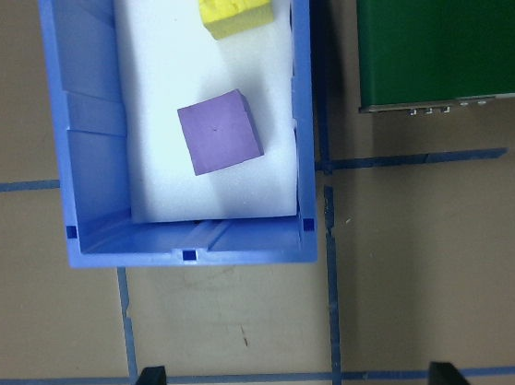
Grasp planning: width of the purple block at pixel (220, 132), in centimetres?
roughly 6.1 cm
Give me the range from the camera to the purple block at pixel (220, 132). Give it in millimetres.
About 368 mm from the camera.
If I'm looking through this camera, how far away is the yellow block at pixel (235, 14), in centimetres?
The yellow block at pixel (235, 14) sits about 35.3 cm away.
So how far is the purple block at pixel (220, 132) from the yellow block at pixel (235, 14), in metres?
About 0.097 m.
